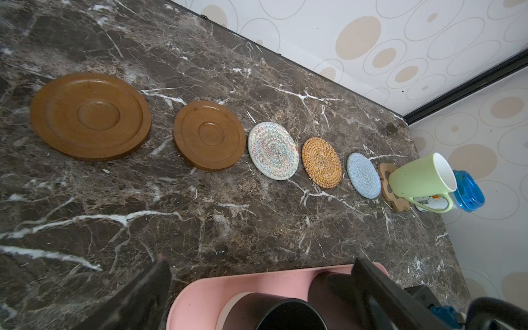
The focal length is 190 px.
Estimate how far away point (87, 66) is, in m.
0.244
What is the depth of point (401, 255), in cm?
40.9
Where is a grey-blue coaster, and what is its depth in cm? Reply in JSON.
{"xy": [362, 171], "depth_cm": 43.7}
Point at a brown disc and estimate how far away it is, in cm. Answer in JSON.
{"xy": [208, 131], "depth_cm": 28.5}
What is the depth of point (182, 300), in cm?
20.0
